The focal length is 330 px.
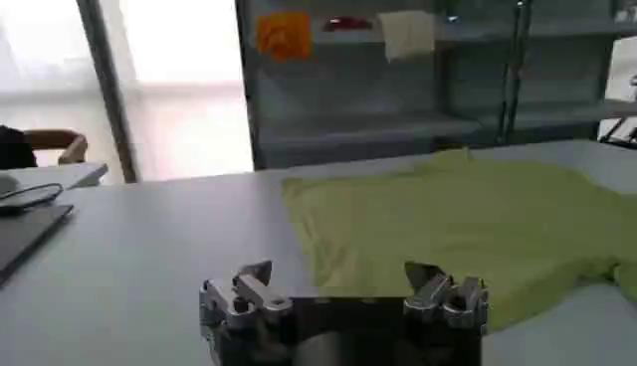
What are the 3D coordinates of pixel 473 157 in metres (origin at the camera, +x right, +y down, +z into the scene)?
(0.332, -0.064, 0.708)

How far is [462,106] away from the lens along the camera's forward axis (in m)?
1.57

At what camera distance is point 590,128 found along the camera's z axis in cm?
187.1

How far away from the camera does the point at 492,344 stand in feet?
0.84

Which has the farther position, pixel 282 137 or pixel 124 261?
pixel 282 137

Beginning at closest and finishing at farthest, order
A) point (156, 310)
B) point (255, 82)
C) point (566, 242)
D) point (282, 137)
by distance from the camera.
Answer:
point (156, 310) < point (566, 242) < point (282, 137) < point (255, 82)

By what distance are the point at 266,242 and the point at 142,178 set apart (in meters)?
1.64

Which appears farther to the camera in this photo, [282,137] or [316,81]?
[316,81]

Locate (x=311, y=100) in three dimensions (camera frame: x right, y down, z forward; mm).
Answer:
(-41, -408, 1556)

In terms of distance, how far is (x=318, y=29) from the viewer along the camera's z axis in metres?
1.24

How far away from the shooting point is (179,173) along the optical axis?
1805 millimetres

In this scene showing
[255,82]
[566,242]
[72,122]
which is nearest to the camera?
[566,242]

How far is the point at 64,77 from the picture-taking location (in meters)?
1.58

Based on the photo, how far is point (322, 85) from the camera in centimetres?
153.9

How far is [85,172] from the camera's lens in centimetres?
73.5

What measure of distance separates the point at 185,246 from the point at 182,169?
1.50 m

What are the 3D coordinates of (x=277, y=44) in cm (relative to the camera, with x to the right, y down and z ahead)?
(-14.2, -47.8, 109.4)

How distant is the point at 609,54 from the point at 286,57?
183.5 cm

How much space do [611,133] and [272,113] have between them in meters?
1.99

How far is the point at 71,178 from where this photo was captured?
2.301ft

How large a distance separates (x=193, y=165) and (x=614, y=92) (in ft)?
8.28

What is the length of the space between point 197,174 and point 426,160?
4.690 feet

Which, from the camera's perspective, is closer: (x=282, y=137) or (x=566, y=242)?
(x=566, y=242)
